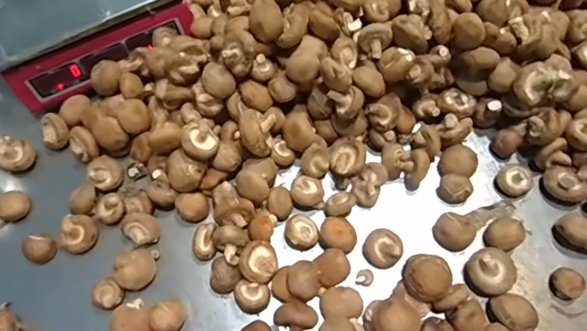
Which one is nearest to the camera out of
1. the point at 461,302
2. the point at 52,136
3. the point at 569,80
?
the point at 461,302

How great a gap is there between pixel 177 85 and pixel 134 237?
0.223 meters

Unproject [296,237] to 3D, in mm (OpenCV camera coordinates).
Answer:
(4, 94, 540)

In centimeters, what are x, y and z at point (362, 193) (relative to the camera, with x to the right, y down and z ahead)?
(9.6, 3.9, 57.6)

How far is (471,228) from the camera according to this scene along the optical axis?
0.525 meters

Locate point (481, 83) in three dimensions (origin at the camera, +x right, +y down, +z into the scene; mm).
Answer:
(266, -115, 583)

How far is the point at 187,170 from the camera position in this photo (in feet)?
1.817

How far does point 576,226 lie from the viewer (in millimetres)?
521

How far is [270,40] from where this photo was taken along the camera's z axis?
57.1cm

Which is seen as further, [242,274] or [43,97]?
[43,97]

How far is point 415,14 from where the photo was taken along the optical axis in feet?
2.007

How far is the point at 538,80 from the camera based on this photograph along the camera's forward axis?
21.26 inches

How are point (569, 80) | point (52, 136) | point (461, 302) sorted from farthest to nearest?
1. point (52, 136)
2. point (569, 80)
3. point (461, 302)

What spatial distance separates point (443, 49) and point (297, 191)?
27.8 centimetres

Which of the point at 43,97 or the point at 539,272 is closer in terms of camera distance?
the point at 539,272

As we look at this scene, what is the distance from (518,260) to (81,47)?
701 millimetres

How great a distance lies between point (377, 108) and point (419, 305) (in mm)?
263

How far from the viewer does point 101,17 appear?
597 millimetres

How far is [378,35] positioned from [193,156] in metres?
0.302

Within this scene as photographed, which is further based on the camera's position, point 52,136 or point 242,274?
point 52,136

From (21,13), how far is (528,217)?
2.577 ft

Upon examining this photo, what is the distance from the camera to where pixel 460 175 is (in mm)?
560

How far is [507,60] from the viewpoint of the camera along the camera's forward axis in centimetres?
56.4
